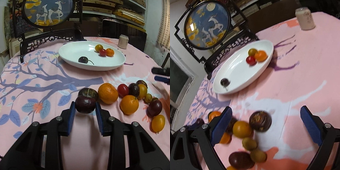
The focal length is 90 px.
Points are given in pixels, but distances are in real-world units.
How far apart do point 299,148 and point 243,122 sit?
0.339 ft

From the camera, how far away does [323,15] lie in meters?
0.27

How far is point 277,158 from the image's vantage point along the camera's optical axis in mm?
103

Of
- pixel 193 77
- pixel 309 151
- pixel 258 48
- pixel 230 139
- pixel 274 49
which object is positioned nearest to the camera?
pixel 309 151

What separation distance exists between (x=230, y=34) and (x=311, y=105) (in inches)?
52.84

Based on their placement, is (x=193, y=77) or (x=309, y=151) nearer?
(x=309, y=151)

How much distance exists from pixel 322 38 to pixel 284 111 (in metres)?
0.24

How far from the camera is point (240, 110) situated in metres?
0.21

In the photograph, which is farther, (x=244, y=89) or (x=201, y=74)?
(x=201, y=74)

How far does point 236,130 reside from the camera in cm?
14.8

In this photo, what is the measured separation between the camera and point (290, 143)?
4.27 inches

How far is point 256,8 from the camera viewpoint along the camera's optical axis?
2.795 feet

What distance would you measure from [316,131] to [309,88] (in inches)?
3.91

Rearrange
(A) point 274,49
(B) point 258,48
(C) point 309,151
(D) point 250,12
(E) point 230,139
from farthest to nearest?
(D) point 250,12, (B) point 258,48, (A) point 274,49, (E) point 230,139, (C) point 309,151

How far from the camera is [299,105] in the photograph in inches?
5.43

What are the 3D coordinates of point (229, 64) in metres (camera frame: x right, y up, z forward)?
(-0.118, 0.089, 0.393)

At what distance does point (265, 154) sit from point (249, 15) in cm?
127.8

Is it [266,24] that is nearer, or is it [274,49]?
[274,49]

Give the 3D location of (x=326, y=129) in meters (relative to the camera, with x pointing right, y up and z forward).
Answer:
(0.062, -0.042, 0.056)

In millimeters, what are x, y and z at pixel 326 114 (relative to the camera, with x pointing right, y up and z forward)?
(104, -47, 100)

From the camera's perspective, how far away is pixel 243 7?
0.84 meters

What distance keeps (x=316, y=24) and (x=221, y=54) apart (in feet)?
1.77

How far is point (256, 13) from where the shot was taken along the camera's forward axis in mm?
870
